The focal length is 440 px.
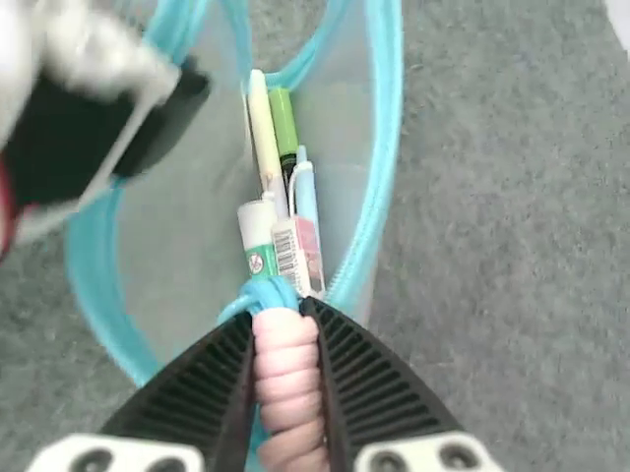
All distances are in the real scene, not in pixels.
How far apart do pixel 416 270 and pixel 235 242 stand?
120 mm

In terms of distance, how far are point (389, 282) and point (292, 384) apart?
0.188m

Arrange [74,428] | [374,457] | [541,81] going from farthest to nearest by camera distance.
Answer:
1. [541,81]
2. [74,428]
3. [374,457]

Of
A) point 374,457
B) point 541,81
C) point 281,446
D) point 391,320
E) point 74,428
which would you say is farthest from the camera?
point 541,81

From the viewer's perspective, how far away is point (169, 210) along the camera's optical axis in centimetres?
25.2

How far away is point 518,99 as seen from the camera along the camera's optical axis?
0.335 m

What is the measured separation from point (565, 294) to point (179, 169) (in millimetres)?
283

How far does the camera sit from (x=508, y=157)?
0.327 m

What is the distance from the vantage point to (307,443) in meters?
0.103

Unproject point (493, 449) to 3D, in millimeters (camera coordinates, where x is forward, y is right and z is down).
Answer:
(299, 113, 143)

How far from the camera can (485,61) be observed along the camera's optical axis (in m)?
0.330

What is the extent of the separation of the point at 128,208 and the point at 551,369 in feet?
0.988

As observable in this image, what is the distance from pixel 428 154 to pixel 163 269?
0.615 ft

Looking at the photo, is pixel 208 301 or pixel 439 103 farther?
pixel 439 103

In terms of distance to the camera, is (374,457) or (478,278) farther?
(478,278)

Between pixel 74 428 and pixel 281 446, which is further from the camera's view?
pixel 74 428

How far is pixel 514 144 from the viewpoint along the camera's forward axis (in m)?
0.330

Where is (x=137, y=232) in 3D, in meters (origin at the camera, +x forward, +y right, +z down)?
(0.247, -0.104, -0.002)

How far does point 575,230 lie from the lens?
1.113ft

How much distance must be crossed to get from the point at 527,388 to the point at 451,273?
9.9 cm

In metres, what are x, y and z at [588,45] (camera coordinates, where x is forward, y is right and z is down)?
(0.364, 0.215, -0.156)

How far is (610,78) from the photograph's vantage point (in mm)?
368

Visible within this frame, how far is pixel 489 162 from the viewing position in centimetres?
32.1
